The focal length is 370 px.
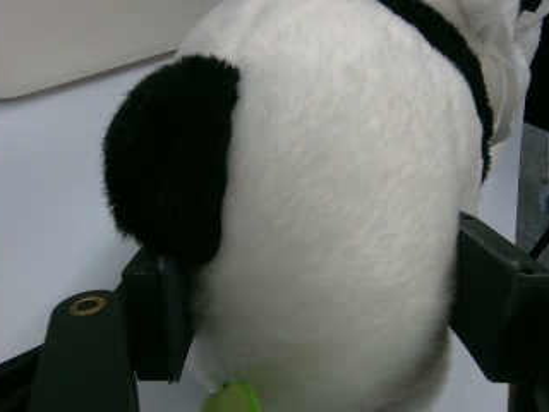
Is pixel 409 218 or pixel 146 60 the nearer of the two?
pixel 409 218

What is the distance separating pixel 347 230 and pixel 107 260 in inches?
6.25

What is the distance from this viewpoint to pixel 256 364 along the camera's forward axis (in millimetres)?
83

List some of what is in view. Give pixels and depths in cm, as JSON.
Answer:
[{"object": "fur", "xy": [333, 172], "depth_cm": 7.0}]

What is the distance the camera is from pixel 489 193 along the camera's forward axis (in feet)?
0.940

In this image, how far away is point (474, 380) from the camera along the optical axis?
0.198 metres

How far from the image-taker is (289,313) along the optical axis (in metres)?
0.075

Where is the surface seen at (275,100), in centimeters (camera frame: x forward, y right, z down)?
(7.0, 0.0, -2.0)

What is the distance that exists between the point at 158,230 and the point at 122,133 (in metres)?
0.020

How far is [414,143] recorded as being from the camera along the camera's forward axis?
93 millimetres

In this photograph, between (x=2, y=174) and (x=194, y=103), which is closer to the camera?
(x=194, y=103)

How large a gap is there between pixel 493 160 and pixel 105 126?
307mm

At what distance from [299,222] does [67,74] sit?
0.824ft

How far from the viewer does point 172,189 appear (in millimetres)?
72

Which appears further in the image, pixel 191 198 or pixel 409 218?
pixel 409 218

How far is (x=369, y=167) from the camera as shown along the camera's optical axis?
7.3cm

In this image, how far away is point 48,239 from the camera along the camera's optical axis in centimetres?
20.5

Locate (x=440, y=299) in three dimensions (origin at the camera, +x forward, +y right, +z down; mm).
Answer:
(82, 37, 21)
